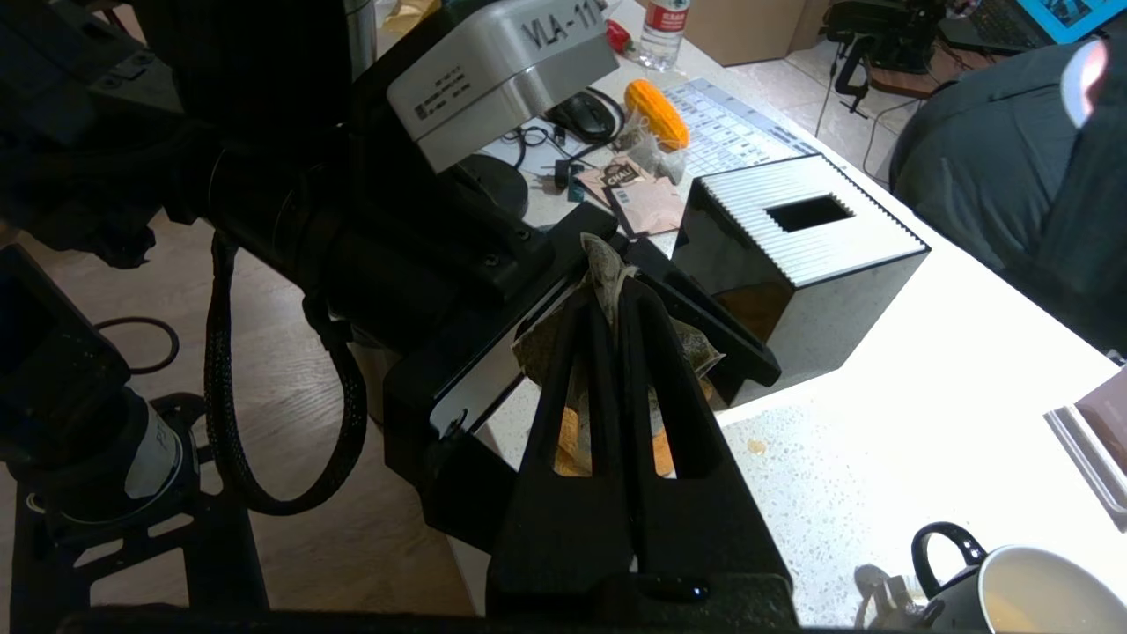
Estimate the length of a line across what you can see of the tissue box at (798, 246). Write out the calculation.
Real size ~ 19.4 cm
Endpoints: (773, 163), (836, 368)
Size in the image = sqrt((836 - 773)**2 + (368 - 163)**2) = 214 px
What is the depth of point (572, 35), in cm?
14.0
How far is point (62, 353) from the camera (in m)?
0.351
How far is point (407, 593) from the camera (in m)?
1.147
